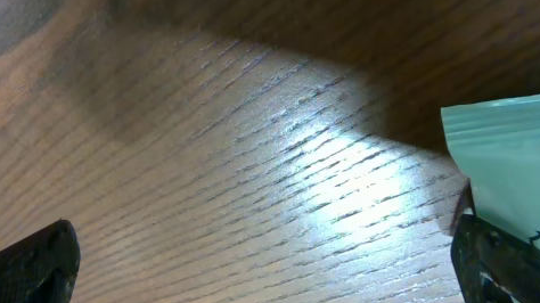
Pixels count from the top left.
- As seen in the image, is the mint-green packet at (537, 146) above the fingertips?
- Yes.
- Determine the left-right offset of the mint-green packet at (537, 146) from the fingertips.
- Close to 2.2 in to the right.
